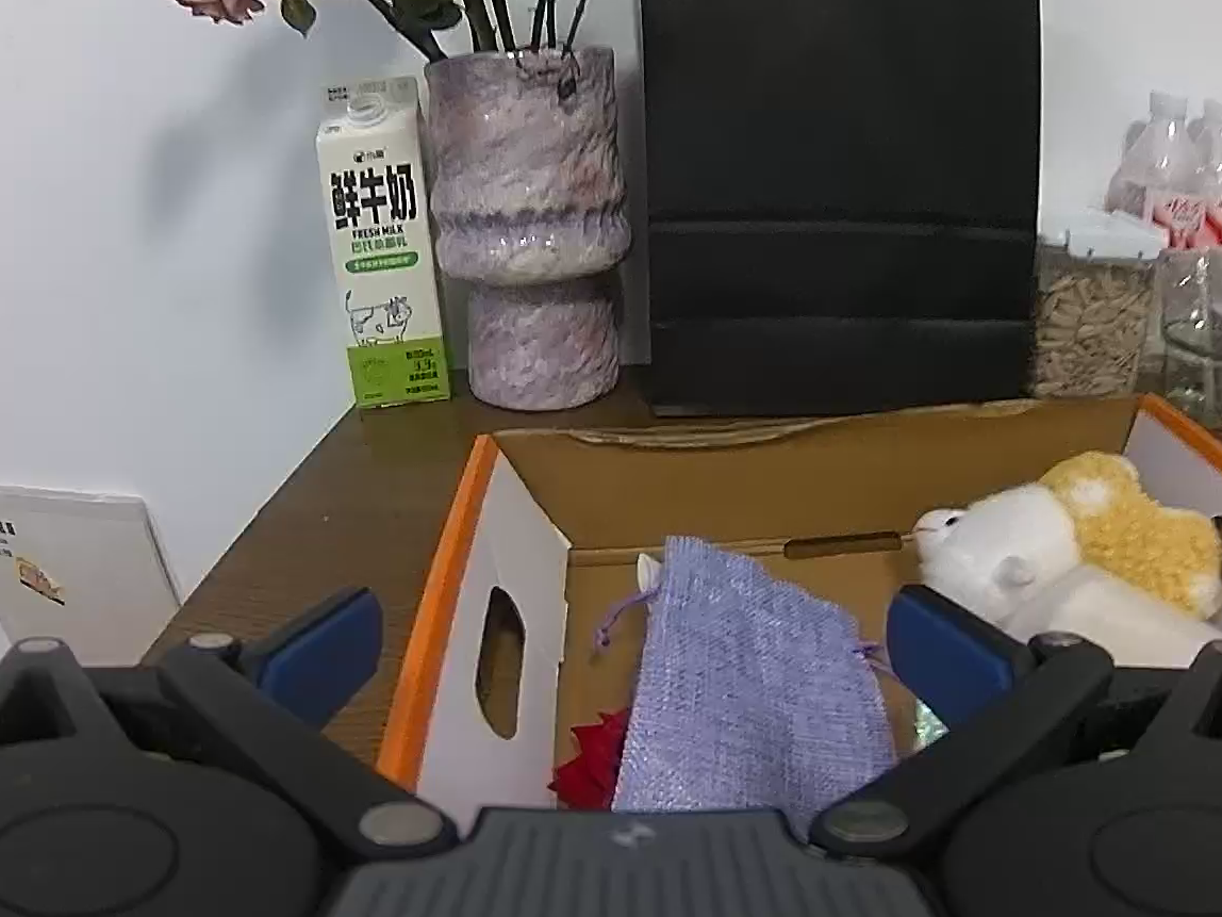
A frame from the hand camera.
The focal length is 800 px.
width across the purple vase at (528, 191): 12 cm.
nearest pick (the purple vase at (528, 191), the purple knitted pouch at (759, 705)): The purple knitted pouch.
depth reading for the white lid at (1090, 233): 46 cm.
